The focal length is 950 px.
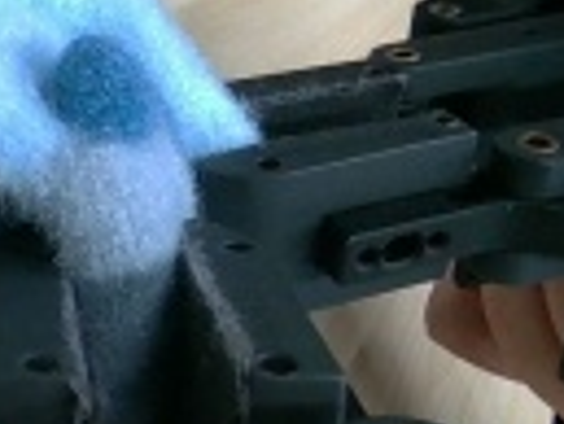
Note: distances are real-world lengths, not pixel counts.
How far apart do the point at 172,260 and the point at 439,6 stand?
108 millimetres

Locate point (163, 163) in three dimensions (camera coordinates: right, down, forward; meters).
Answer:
(-0.012, -0.005, 0.098)

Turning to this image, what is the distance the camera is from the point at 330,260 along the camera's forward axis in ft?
0.37

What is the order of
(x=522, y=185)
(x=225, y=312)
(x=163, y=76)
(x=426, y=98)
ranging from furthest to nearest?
1. (x=426, y=98)
2. (x=522, y=185)
3. (x=163, y=76)
4. (x=225, y=312)

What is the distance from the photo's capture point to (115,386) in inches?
3.50

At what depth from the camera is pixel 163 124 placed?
103 millimetres

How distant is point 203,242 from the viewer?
9.4 centimetres

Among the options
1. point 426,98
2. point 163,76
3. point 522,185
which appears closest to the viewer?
point 163,76

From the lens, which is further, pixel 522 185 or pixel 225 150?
pixel 522 185

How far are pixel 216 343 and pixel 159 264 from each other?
16 millimetres

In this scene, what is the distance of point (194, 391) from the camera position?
0.278 feet

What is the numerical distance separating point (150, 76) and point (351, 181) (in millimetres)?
25

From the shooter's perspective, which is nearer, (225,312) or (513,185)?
(225,312)

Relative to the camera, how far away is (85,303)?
0.294 feet

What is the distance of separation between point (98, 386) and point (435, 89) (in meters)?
0.09

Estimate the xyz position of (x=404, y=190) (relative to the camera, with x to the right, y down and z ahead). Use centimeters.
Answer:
(1.4, -0.3, 12.2)

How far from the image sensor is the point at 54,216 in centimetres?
9.2

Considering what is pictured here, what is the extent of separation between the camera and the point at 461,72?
0.16 metres

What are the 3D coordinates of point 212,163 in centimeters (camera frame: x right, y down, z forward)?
(-0.8, -0.5, 10.8)

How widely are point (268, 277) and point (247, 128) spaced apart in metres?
0.04

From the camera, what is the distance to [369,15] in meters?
0.35

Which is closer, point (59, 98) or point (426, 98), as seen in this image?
point (59, 98)

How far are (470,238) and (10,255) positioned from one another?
0.208 ft
